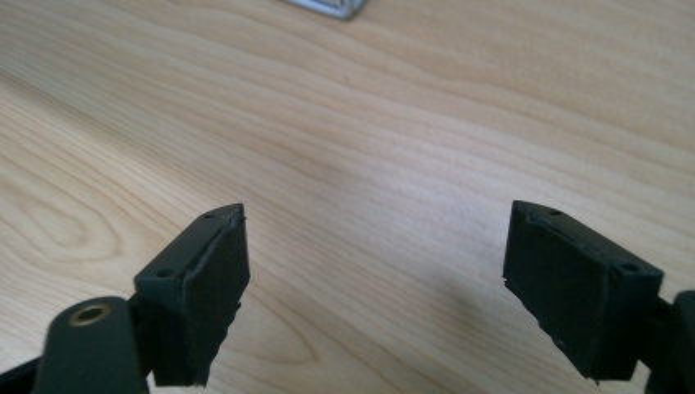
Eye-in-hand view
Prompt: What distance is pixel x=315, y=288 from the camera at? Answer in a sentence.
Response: Its depth is about 120 mm.

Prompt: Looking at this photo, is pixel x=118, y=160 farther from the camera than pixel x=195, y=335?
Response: yes

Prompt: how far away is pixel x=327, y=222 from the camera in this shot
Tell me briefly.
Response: Roughly 129 mm from the viewpoint.

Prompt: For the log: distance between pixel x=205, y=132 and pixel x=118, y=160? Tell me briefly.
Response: Best guess: 35 mm.

